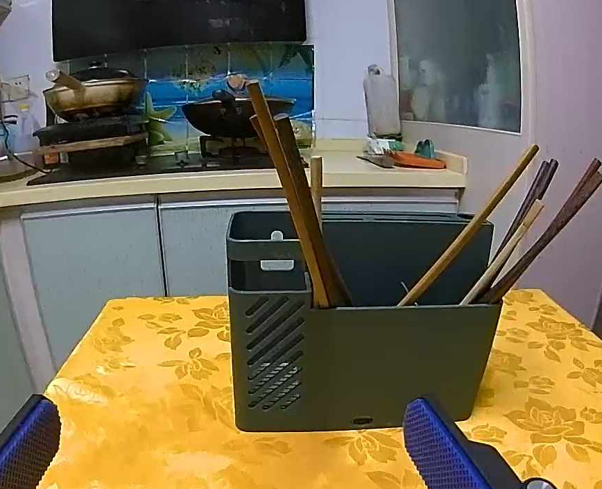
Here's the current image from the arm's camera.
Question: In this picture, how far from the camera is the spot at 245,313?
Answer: It's roughly 11.3 inches from the lens.

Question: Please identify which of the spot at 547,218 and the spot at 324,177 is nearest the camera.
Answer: The nearer one is the spot at 547,218.

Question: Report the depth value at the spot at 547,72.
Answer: It's 27.8 inches away.

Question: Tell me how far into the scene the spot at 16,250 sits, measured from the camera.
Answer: Roughly 36.3 inches from the viewpoint.

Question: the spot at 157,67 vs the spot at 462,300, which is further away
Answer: The spot at 157,67.

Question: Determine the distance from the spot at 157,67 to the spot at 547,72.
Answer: That's roughly 47.6 inches.

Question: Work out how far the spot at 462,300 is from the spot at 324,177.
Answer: Looks like 26.5 inches.

